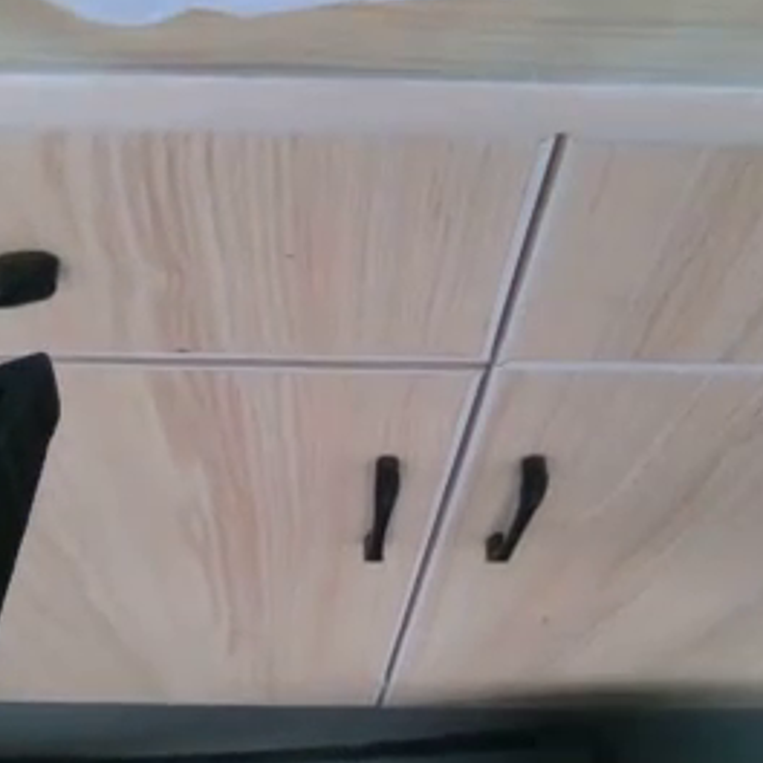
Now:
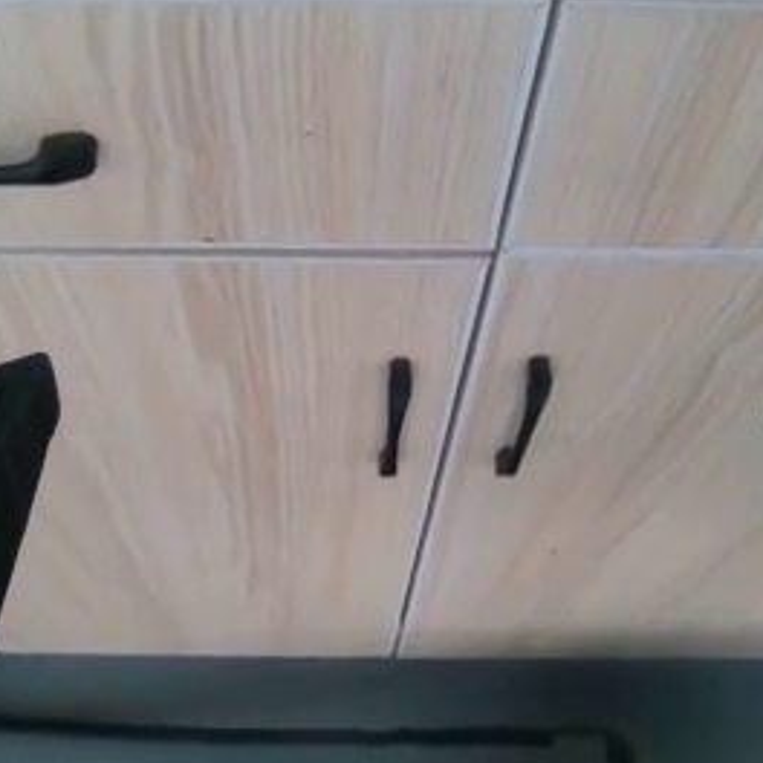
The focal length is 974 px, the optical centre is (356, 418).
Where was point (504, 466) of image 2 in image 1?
[496, 551]
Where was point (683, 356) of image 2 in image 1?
[685, 456]
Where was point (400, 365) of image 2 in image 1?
[387, 462]
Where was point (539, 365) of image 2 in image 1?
[534, 464]
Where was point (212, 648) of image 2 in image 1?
[193, 697]
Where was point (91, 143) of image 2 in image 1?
[51, 262]
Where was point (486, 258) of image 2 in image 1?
[480, 369]
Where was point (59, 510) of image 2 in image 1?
[30, 582]
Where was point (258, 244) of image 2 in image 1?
[235, 354]
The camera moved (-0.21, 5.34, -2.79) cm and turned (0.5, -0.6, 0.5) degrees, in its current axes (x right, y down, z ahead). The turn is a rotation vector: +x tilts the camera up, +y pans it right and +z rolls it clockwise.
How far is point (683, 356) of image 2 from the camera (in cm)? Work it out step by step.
Match in image 1: (685, 456)
Lens distortion: small
With the camera's turn undone = (685, 456) rotated by (-0.5, 0.6, -0.5) degrees = (697, 462)
Parallax in y = 462 − 356 = 106 px
Pixels from centre = 462 − 418 = 44 px
Depth = (focal length × move down − pixels from centre × move ahead) / parallax = (974 × 5.34 − 44 × (-2.79)) / 106 = (5201.16 − (-122.76)) / 106 = 5323.92 / 106 = 50.2 cm
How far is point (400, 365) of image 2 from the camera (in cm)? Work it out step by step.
Match in image 1: (387, 462)
Lens distortion: small
With the camera's turn undone = (387, 462) rotated by (-0.5, 0.6, -0.5) degrees = (398, 470)
Parallax in y = 470 − 365 = 105 px
Pixels from centre = 470 − 418 = 52 px
Depth = (focal length × move down − pixels from centre × move ahead) / parallax = (974 × 5.34 − 52 × (-2.79)) / 105 = (5201.16 − (-145.08)) / 105 = 5346.24 / 105 = 50.9 cm
